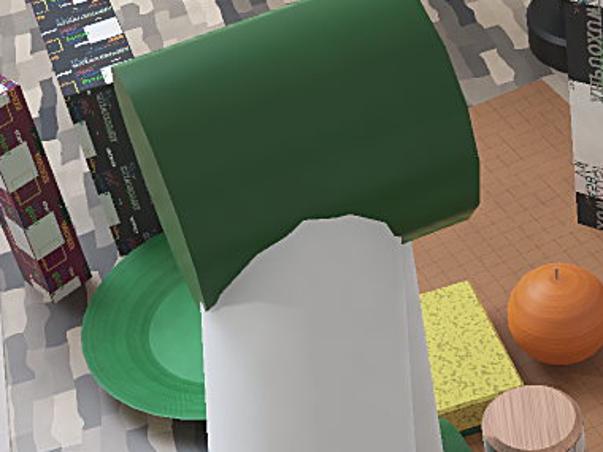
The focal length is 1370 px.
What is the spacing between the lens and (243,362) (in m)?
0.482

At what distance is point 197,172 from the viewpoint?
46.7 centimetres

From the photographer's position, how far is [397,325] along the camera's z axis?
0.498 m

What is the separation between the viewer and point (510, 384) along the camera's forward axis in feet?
2.881

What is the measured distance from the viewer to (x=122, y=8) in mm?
1405

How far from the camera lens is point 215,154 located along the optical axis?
1.536ft
